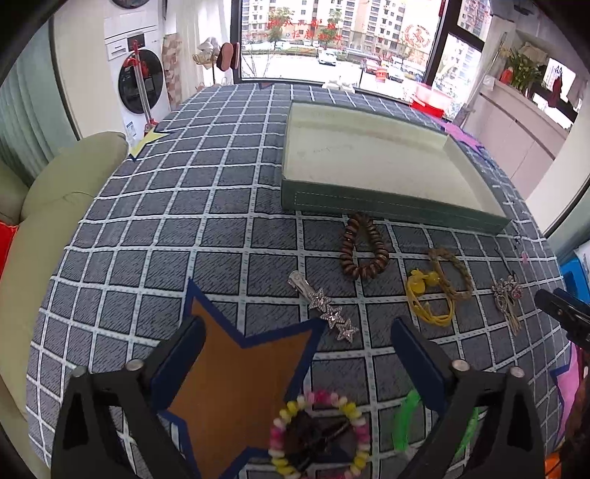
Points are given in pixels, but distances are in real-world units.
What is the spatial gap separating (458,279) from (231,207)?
8.84 inches

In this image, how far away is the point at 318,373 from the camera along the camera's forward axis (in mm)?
126

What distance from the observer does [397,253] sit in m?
0.18

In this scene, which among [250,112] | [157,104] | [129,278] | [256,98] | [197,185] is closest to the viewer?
[129,278]

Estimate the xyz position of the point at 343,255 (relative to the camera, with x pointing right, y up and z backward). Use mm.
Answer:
(37, -12, -172)

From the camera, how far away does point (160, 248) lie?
0.17m

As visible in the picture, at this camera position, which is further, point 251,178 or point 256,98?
point 256,98

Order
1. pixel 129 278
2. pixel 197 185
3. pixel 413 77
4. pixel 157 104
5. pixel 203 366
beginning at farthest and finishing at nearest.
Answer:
1. pixel 413 77
2. pixel 157 104
3. pixel 197 185
4. pixel 129 278
5. pixel 203 366

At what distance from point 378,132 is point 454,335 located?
309 millimetres

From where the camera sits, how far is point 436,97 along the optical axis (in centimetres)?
134.0

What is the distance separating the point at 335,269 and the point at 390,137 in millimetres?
264

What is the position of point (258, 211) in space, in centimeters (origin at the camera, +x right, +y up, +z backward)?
(-3.3, 2.5, -20.2)

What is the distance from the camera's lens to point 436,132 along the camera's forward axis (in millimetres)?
314

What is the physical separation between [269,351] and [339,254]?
9.3 cm

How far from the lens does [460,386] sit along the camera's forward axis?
0.05 m

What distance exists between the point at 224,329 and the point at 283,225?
0.10 m

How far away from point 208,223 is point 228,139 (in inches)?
6.00

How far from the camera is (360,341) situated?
14.0cm

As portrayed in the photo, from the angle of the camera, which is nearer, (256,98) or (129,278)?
(129,278)

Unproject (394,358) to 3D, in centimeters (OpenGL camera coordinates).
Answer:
(6.9, -8.2, -13.2)

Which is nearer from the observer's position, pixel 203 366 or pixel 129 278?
pixel 203 366

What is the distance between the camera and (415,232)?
0.20m

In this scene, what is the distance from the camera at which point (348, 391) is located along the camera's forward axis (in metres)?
0.12
